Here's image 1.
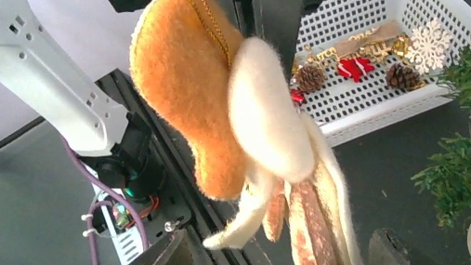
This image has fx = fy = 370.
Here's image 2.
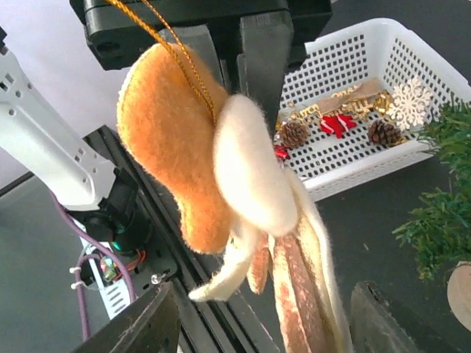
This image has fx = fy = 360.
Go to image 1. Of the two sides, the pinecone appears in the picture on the right.
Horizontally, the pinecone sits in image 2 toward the right.
